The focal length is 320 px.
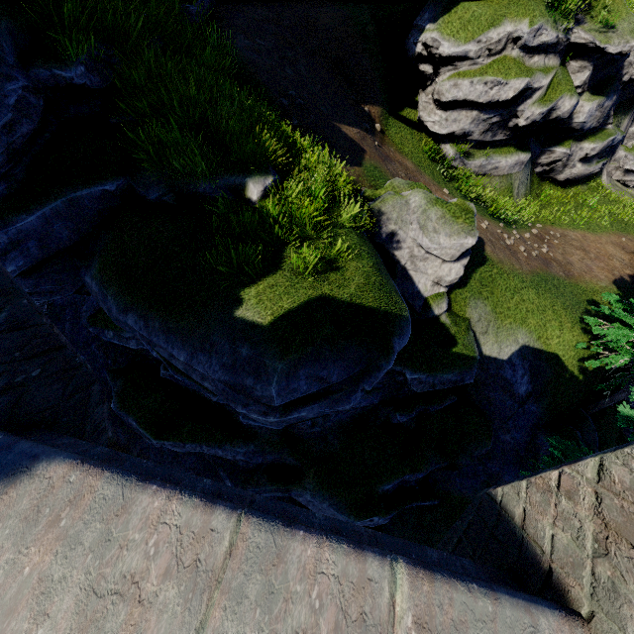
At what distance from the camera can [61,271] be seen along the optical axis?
6.76m

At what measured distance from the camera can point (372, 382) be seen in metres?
5.97

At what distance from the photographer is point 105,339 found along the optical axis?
1041 cm

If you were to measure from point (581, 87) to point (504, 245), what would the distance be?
881 centimetres

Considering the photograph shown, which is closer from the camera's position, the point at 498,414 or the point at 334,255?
the point at 334,255

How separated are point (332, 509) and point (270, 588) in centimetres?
969

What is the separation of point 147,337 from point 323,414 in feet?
11.7

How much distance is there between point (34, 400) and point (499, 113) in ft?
57.6

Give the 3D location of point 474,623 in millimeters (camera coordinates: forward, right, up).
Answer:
(1107, 549, -1071)

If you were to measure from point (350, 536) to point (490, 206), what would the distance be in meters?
17.6

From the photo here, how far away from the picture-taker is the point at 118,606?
1.01m

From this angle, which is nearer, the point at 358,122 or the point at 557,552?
the point at 557,552

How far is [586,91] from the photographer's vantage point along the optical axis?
15141 mm

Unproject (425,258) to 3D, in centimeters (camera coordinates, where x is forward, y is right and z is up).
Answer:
(920, 315, 171)

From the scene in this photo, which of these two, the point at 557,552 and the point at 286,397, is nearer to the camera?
the point at 557,552

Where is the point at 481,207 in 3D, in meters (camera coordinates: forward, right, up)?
(14.80, 7.70, 5.11)

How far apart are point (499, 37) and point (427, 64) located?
2.60 m

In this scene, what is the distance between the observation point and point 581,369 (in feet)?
40.2

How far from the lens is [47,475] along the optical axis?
47.3 inches

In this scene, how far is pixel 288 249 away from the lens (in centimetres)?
620

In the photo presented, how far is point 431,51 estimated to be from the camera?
1252 centimetres

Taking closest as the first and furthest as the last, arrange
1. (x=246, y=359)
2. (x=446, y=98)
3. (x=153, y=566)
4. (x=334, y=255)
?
(x=153, y=566) → (x=246, y=359) → (x=334, y=255) → (x=446, y=98)

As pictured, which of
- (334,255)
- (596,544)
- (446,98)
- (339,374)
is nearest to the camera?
(596,544)
